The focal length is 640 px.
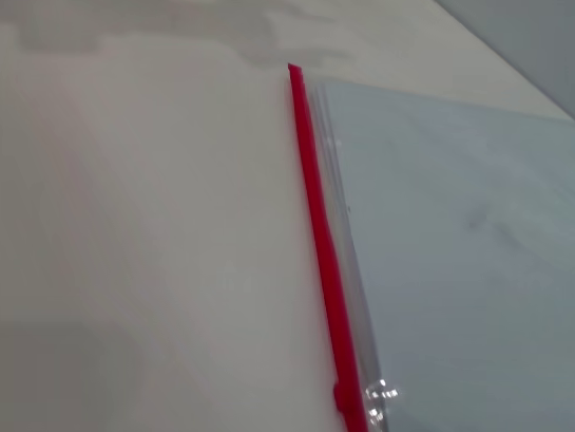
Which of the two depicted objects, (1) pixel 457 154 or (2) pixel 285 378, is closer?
(2) pixel 285 378

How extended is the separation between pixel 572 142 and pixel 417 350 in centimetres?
23.3

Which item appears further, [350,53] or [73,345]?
[350,53]

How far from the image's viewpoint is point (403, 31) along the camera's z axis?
19.10 inches

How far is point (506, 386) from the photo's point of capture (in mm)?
283

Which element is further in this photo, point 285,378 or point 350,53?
point 350,53

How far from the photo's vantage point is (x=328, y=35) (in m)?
0.447

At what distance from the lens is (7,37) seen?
13.69 inches

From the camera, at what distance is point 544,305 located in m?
0.323

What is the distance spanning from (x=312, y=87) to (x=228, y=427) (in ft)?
0.753

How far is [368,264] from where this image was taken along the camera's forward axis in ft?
1.012

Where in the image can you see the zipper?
(321, 266)

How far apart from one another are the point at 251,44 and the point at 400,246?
17.2 cm

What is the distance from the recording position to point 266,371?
0.838 ft

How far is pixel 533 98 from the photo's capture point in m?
0.468

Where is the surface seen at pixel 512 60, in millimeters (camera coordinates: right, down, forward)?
(175, -121, 498)

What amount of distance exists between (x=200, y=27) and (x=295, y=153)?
0.398ft

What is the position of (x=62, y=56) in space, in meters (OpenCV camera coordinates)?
(-0.122, -0.087, 0.350)
